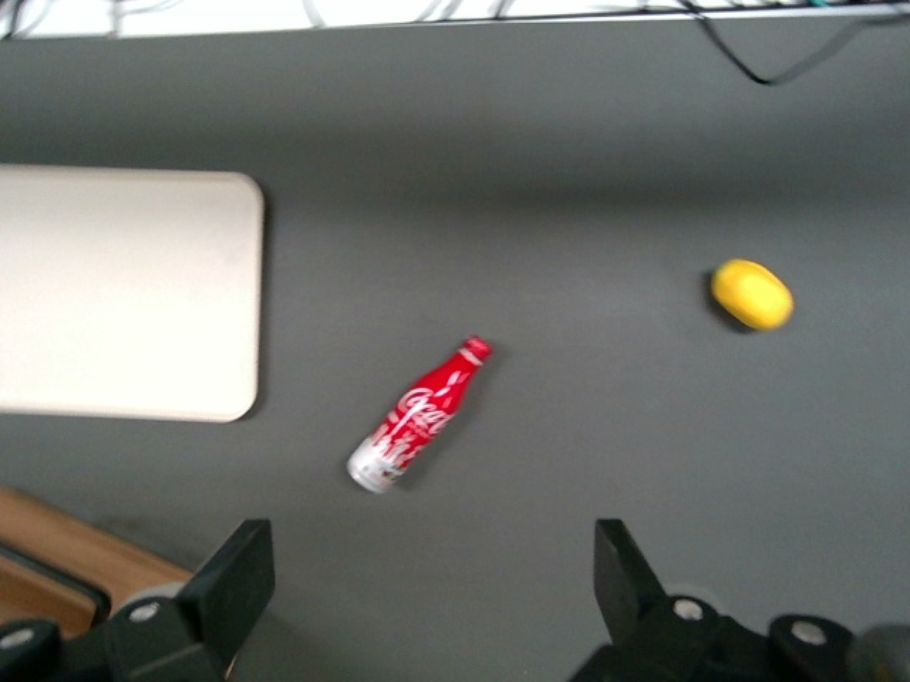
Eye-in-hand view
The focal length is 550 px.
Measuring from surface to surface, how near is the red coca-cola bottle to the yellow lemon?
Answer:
Around 23.3 cm
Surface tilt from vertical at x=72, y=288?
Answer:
Around 89°
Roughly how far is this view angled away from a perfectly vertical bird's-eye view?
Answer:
Around 3°
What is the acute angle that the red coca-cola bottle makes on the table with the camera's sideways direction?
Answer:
Around 48°
